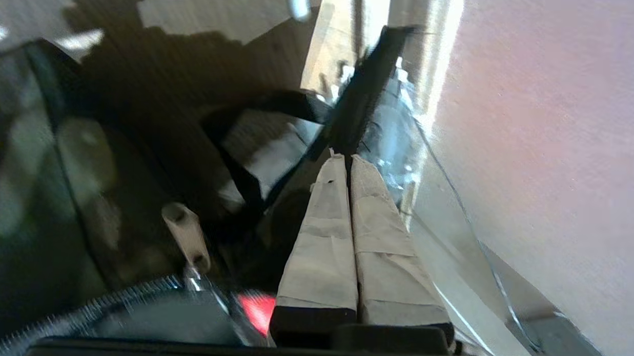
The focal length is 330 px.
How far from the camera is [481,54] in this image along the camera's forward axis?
28.4 cm

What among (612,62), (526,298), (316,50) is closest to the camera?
(612,62)

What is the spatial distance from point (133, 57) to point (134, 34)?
17 mm

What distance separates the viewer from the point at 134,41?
8.98 inches

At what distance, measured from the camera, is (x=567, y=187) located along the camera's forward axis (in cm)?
27.7

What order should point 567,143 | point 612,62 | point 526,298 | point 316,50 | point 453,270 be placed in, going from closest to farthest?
point 612,62, point 567,143, point 316,50, point 526,298, point 453,270

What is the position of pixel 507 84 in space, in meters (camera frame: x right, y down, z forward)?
(0.158, -0.077, 0.275)

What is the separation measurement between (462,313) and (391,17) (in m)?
0.62

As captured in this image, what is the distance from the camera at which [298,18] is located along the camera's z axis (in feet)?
0.94

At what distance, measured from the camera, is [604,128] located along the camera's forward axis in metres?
0.22

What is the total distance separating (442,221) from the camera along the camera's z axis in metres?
0.54

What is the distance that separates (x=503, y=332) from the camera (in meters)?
0.56

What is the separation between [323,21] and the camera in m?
0.30

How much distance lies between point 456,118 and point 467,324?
512 millimetres

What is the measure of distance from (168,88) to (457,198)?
1.230 ft

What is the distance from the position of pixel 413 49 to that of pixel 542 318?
380mm

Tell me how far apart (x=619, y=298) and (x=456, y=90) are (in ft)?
0.78

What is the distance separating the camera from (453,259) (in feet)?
1.91

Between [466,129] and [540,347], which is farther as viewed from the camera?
[540,347]

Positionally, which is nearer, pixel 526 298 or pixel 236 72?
pixel 236 72

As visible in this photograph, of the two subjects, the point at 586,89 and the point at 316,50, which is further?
the point at 316,50

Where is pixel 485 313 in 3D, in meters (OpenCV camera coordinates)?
(0.298, 0.241, 0.585)

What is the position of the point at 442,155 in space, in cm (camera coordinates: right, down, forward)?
(16.0, -2.9, 42.6)
